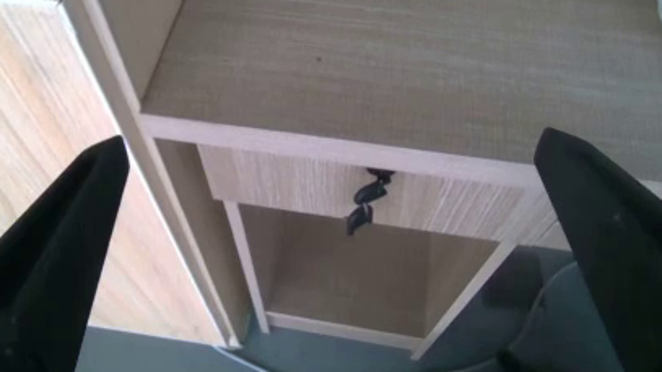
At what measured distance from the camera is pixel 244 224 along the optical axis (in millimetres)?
576

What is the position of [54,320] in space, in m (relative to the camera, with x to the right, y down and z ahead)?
(-0.048, 0.024, 0.089)

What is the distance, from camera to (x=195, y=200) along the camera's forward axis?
1.670 feet

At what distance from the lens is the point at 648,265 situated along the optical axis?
0.098 metres

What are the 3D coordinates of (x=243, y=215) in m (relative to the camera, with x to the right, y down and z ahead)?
(-0.094, 0.032, 0.555)

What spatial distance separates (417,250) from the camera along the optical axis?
94.7 cm

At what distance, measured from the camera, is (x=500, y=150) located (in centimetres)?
35.4

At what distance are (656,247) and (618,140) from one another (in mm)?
302

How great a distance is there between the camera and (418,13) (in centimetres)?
41.4

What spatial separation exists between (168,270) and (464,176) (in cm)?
36.2

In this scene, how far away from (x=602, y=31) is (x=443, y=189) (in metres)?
0.167

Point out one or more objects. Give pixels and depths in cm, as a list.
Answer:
- drawer handle (365, 202): 38.9 cm

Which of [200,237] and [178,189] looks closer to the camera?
[178,189]

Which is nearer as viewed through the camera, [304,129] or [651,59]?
[304,129]

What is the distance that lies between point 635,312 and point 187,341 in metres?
0.945

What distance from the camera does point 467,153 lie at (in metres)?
0.351

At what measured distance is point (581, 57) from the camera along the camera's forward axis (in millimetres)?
400
